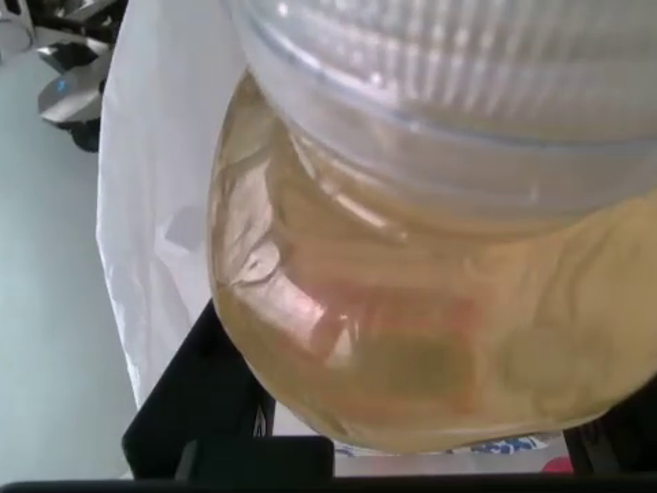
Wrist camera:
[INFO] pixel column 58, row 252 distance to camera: 1.59 metres
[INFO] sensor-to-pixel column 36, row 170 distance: 1.84 metres
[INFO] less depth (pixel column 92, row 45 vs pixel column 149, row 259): pixel column 149, row 259
